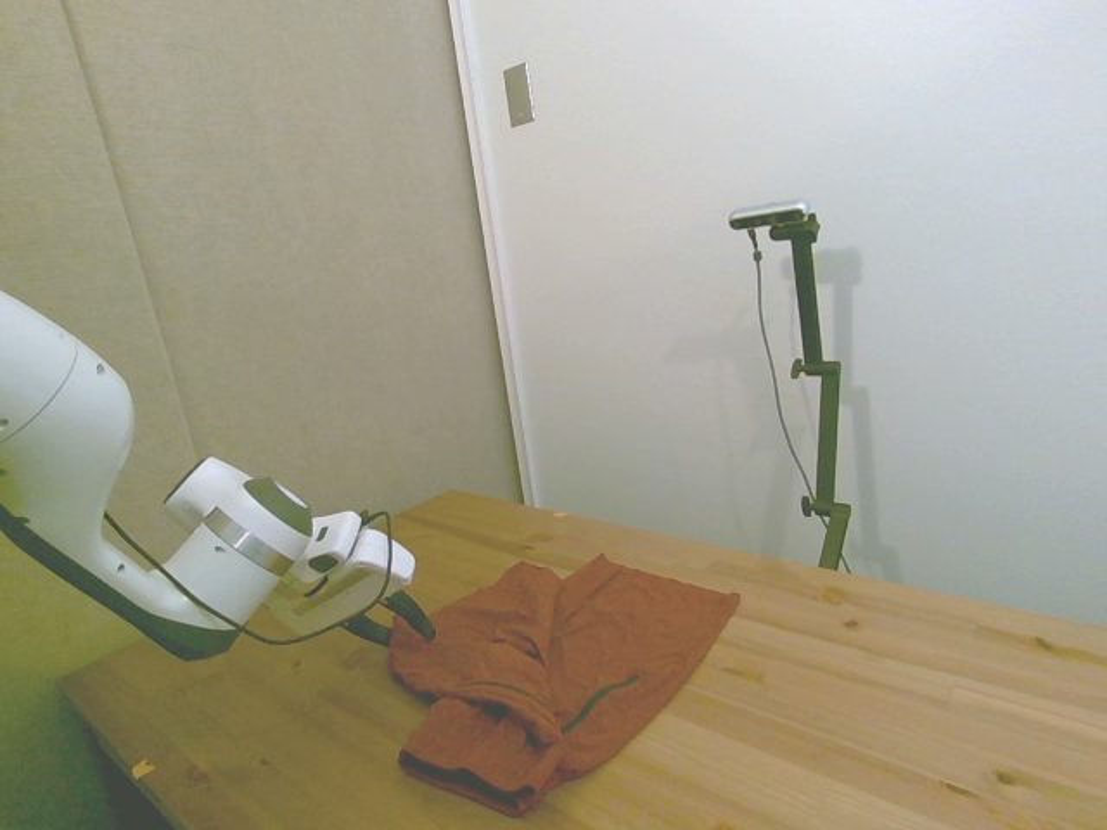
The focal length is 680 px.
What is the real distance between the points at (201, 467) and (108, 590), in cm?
17.5
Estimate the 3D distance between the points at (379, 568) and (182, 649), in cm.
20.7
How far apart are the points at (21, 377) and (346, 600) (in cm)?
45.4
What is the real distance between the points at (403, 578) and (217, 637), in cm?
20.3
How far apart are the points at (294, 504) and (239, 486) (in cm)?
5.7
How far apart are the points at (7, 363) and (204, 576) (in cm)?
26.7
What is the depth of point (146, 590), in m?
0.595
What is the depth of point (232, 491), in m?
0.677
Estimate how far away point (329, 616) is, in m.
0.837
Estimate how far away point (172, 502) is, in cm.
70.7
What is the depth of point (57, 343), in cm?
47.4
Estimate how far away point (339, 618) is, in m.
0.838
